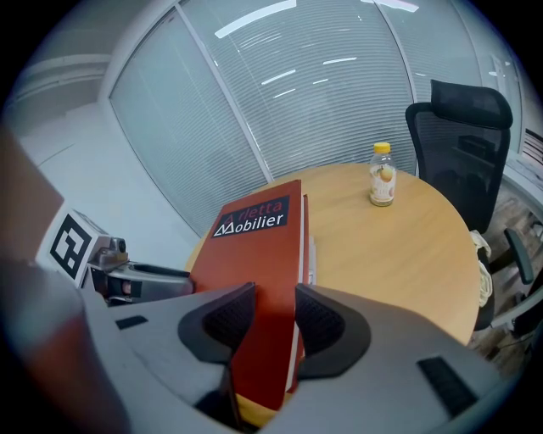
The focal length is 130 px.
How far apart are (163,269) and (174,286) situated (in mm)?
65

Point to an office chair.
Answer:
(462, 127)

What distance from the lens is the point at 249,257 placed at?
5.14 inches

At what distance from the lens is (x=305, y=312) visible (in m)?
0.08

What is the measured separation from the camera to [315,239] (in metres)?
0.32

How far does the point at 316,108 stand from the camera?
564 millimetres

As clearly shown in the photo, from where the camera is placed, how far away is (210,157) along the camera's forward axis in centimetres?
79.3

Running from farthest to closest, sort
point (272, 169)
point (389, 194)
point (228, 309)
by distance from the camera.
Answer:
point (272, 169) > point (389, 194) > point (228, 309)

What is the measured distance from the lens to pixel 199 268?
14.5 centimetres

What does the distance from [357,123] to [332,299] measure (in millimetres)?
897

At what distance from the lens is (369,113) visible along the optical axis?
51.0 centimetres

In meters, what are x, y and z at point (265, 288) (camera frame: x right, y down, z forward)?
(-0.007, 0.067, 0.110)

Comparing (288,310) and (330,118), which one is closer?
(288,310)

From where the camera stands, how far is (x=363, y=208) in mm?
326

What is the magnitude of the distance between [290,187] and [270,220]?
0.171ft

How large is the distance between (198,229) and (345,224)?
137.8 cm

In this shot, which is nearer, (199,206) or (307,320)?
(307,320)

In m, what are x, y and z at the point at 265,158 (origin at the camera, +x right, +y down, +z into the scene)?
(-0.050, -0.377, 0.784)
